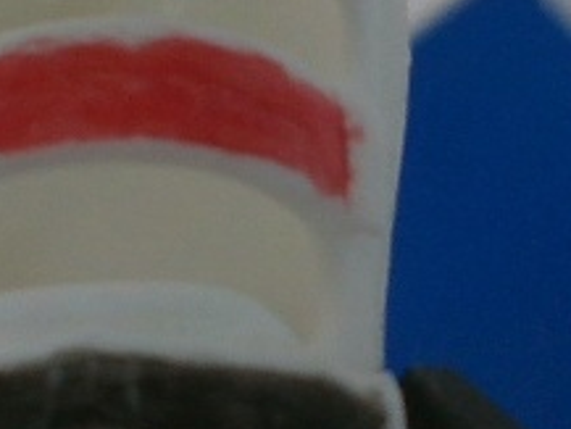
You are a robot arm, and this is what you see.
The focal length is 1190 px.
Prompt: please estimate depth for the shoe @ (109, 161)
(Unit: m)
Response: around 0.087 m

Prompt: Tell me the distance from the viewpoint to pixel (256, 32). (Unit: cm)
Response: around 9.5 cm

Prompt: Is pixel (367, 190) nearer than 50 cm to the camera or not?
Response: yes

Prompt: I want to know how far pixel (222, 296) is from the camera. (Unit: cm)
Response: around 9.0 cm

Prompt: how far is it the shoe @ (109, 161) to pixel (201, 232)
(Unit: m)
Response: around 0.009 m

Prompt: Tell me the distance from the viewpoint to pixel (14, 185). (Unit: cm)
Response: around 8.7 cm

